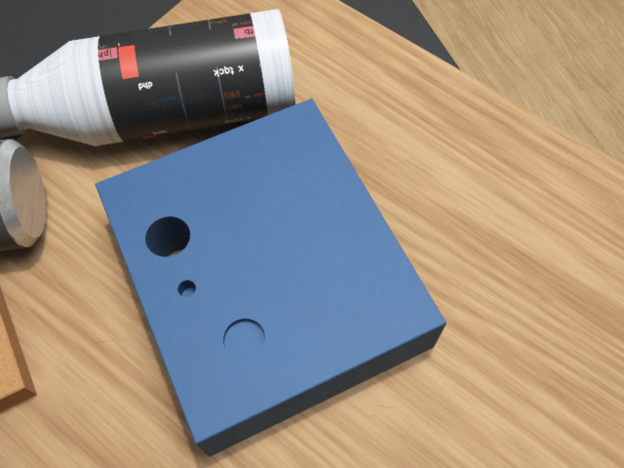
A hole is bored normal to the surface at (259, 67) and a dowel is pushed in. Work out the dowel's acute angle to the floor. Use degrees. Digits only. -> 47
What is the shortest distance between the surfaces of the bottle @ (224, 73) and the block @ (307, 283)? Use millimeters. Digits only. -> 7
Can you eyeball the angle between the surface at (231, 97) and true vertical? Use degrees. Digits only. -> 20
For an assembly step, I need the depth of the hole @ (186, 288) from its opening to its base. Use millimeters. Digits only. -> 10
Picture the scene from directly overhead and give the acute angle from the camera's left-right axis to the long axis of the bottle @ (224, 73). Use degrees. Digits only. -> 11
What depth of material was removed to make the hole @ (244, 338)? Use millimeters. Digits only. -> 4
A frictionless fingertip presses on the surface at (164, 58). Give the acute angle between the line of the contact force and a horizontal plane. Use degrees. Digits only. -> 72
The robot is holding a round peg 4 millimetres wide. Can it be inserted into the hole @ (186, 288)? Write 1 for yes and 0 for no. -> 1
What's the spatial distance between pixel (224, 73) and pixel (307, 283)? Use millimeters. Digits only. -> 116
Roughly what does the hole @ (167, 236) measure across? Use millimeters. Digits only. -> 21
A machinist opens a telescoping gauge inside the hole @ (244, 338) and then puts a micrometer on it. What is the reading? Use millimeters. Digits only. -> 18
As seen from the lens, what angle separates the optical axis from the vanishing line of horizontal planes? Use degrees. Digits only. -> 64
